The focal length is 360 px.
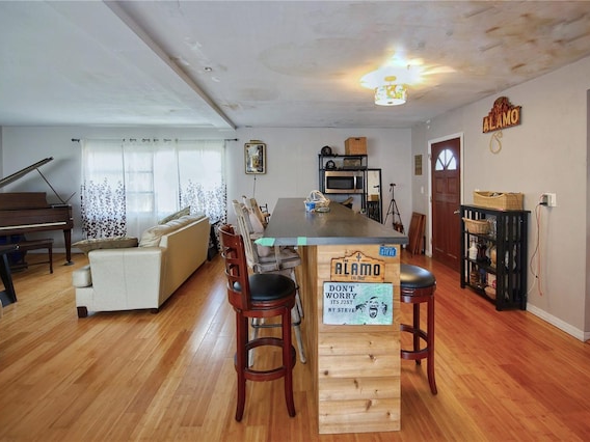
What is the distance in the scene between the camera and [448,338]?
9.21 feet

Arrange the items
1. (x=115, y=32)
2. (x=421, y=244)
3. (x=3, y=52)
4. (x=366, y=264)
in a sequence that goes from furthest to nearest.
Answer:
(x=421, y=244), (x=3, y=52), (x=115, y=32), (x=366, y=264)

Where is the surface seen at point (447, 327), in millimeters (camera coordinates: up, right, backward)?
(-910, 1302, -3020)

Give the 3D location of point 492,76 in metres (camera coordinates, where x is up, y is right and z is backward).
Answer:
(1.34, 1.83, -3.25)

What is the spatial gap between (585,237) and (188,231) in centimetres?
389

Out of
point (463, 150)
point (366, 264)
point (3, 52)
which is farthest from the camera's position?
point (463, 150)

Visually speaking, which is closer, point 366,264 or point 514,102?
point 366,264

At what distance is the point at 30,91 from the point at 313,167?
13.4ft

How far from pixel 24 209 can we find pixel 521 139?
6.55 metres

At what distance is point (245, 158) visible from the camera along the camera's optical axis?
20.9 feet

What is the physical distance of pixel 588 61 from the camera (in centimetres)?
269

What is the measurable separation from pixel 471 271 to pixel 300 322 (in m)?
2.40

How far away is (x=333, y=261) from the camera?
1.74 meters

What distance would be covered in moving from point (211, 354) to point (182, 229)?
5.93ft

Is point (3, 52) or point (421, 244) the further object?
point (421, 244)

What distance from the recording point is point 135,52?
2.61 metres

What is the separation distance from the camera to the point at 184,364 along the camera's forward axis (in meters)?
2.52

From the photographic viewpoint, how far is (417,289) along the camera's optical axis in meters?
1.98

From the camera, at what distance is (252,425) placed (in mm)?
1865

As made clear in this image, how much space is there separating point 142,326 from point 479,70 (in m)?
3.73

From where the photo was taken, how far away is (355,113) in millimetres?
5113

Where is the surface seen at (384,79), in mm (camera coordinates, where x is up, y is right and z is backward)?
(1292, 821, -3235)

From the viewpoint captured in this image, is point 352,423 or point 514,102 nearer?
point 352,423
